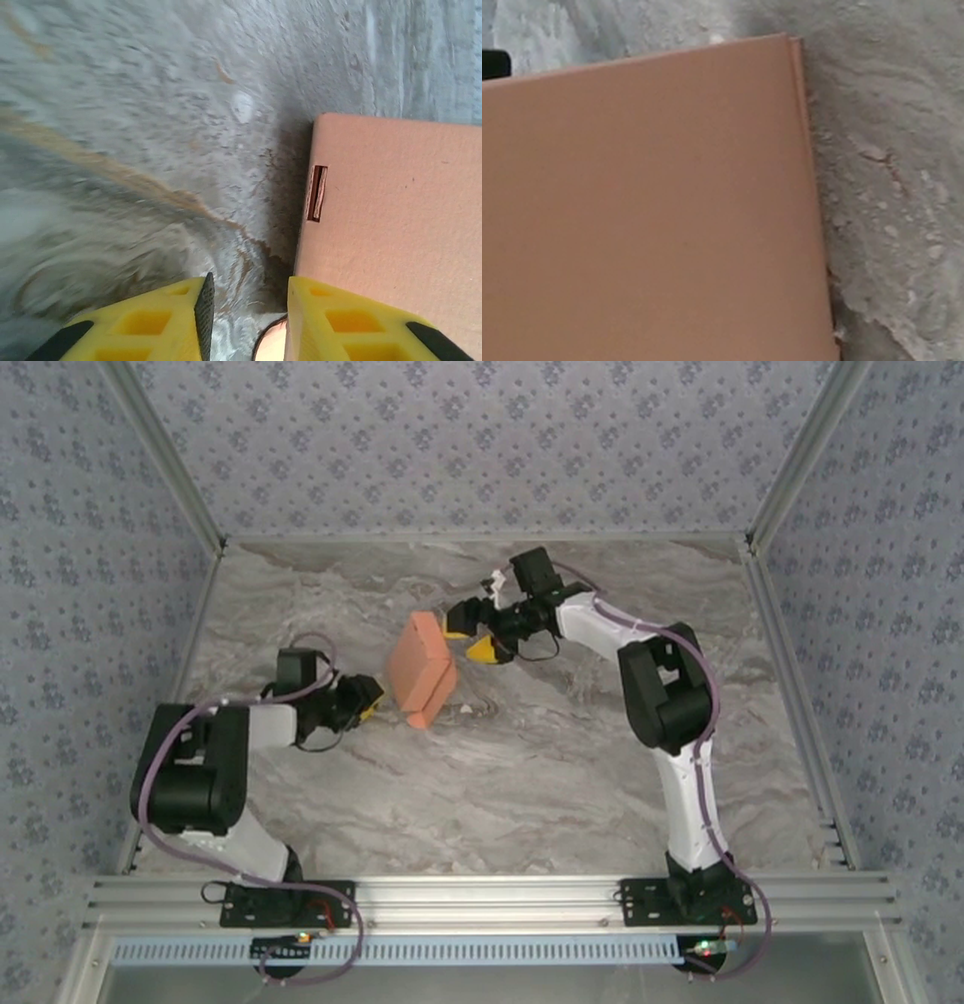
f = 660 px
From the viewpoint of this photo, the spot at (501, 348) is 4.3 in away.
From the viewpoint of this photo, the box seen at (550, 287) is 4.6 in away.
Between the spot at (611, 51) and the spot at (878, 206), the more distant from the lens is the spot at (611, 51).
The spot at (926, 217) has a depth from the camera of 7.0 in.
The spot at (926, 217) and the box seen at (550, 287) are 4.1 in apart.
